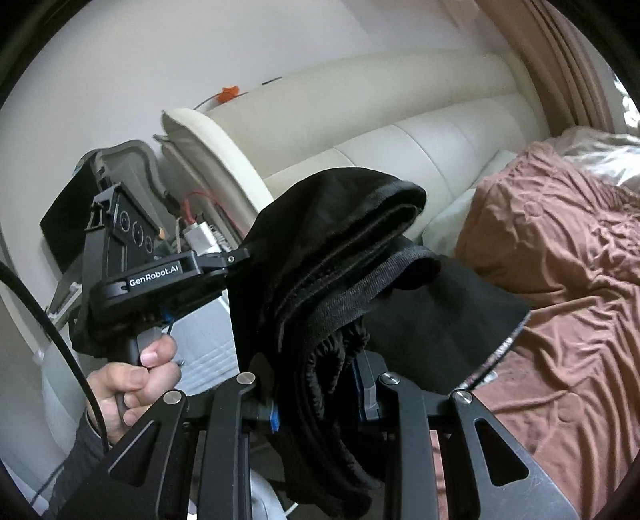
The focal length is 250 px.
Q1. distance from camera to the black pants at pixel (340, 256), in inches? Leave out the unit.
A1. 3.4

Q2. how far away is the black pants at pixel (340, 256) from the point at (319, 116)
I need it in inches. Leave out the unit.
A2. 25.0

Q3. I'd like the distance from the camera to the point at (305, 74). I need it in inches. Leave out the unit.
A3. 22.0

